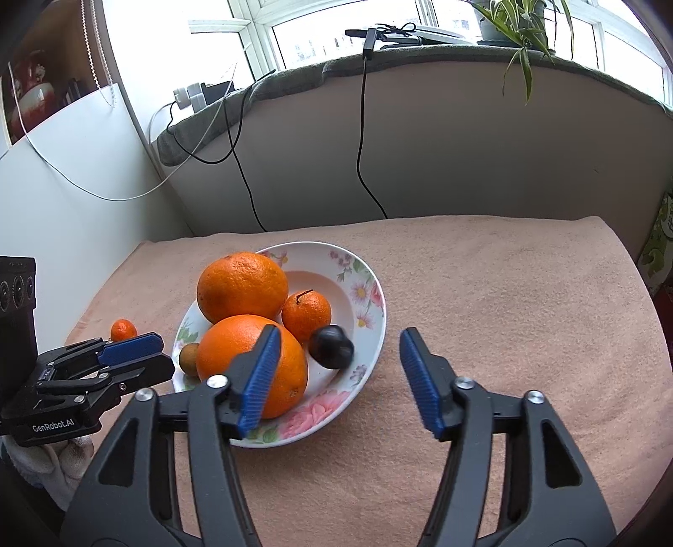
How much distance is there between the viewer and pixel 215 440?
0.050m

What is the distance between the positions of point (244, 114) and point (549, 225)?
45.7cm

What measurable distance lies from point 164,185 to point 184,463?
24.03 inches

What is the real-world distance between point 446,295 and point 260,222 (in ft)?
1.352

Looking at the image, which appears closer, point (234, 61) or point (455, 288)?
point (455, 288)

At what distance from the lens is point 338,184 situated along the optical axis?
411mm

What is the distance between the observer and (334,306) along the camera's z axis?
0.200m

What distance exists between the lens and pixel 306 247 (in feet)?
0.764

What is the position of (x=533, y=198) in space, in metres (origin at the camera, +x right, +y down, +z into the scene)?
(0.328, -0.112, 0.333)

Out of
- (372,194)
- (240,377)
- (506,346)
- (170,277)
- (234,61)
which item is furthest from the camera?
(234,61)

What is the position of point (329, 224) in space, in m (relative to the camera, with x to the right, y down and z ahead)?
(-0.015, -0.076, 0.469)

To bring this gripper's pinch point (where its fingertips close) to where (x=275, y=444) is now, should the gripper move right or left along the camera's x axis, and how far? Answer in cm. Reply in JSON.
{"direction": "left", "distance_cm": 3.5}

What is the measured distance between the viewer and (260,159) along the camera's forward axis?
408mm

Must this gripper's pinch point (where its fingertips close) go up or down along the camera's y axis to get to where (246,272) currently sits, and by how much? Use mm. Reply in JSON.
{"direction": "up", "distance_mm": 32}

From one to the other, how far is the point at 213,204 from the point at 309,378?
1.583 feet

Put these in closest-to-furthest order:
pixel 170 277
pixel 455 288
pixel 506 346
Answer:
1. pixel 506 346
2. pixel 455 288
3. pixel 170 277

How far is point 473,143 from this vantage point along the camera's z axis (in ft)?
1.018

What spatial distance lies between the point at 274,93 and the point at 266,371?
0.391 meters

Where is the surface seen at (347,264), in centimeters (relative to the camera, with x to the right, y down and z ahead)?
(0.8, -0.1, 20.7)

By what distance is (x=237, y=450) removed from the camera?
0.444ft

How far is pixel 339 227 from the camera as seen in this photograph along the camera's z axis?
299mm

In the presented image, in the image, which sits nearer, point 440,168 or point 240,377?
point 240,377

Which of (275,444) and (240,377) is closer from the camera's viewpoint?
(240,377)

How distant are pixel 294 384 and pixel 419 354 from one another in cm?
7.2

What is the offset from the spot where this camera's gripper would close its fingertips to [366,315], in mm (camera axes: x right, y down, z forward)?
(18, -3, 41)

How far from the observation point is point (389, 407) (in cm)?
14.3

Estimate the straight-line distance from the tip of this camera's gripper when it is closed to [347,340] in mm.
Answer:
25
